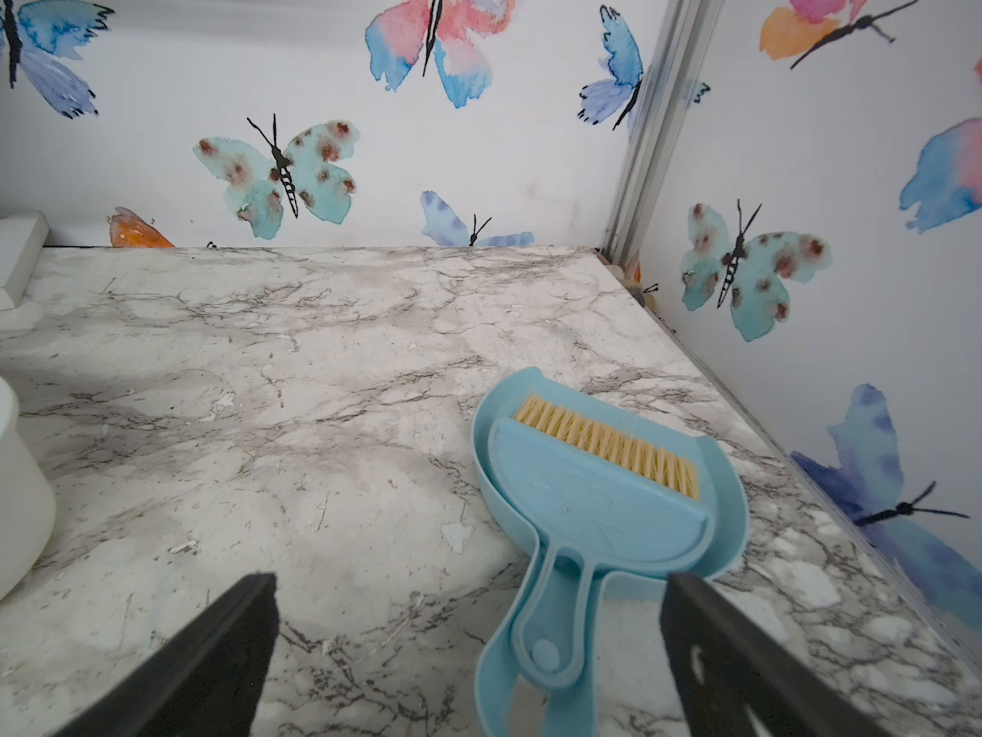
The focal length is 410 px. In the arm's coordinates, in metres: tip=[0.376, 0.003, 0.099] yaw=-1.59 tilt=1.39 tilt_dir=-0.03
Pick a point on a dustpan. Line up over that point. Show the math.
Dustpan: at (500, 696)
Going straight down, the gripper lands at: (442, 729)
Gap right in the image ≈ 0.017 m
Gap up in the image ≈ -0.001 m
Image right, in the arm's axes = (cos(yaw), sin(yaw)) = (cos(-1.59), sin(-1.59)) = (-0.019, -1.000)
Image up, in the arm's axes = (-sin(yaw), cos(yaw)) = (1.000, -0.019)
Move = gap right * image right + gap up * image up = 0.017 * (-0.019, -1.000) + (-0.001) * (1.000, -0.019) = (-0.001, -0.017) m
Goal = tip + move = (0.376, 0.003) + (-0.001, -0.017) = (0.375, -0.014) m
Distance to move = sqrt((-0.001)^2 + (-0.017)^2) = 0.017 m
Lined up before the move (within 0.02 m)? 0.017 < 0.02, so yes
